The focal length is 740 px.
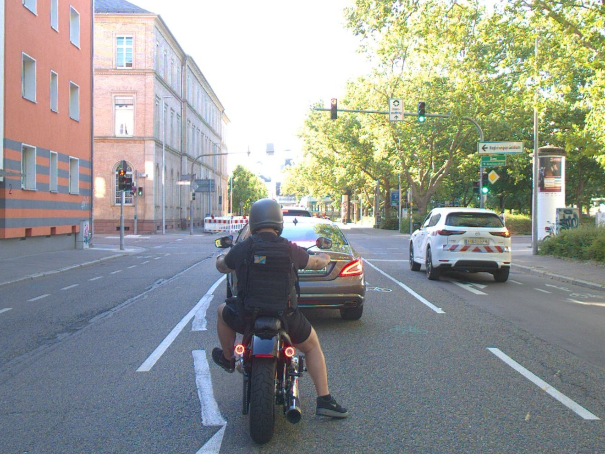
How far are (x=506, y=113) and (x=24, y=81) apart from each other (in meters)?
35.4

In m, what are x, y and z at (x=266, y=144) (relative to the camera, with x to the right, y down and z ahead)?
(-2.56, -5.47, 51.59)

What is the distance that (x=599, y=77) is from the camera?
806 inches

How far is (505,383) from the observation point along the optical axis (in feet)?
22.3

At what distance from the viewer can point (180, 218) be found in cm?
5989

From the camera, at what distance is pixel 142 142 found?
48.1 meters

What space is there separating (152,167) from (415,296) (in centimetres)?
3661

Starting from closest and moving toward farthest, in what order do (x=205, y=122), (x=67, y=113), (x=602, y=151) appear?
(x=602, y=151), (x=67, y=113), (x=205, y=122)

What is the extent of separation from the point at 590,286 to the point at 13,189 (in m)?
16.4

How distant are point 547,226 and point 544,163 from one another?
17.8ft

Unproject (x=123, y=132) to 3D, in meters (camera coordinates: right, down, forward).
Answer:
(-11.82, -5.93, 48.70)

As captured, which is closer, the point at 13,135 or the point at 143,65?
the point at 13,135

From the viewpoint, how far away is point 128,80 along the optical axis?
158 feet

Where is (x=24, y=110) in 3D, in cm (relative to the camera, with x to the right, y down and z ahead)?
(-877, -351, 2325)

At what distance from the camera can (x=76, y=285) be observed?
16055mm

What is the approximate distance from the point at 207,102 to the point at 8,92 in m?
54.9

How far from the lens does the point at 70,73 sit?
92.3 feet

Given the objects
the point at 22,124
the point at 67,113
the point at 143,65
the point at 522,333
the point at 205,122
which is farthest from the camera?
the point at 205,122

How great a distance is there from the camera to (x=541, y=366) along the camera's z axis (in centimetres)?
760

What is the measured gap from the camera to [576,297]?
46.6 feet

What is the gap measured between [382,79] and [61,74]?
29.5 metres

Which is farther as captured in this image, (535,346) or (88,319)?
(88,319)

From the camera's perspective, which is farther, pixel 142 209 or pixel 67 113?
pixel 142 209
